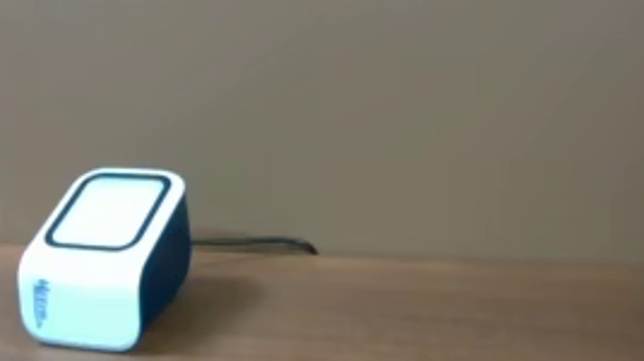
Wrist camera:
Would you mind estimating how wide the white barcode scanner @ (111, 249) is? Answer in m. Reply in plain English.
The width of the white barcode scanner @ (111, 249) is 0.111 m.
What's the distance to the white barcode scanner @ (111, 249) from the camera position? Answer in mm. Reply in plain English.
The white barcode scanner @ (111, 249) is at a depth of 507 mm.
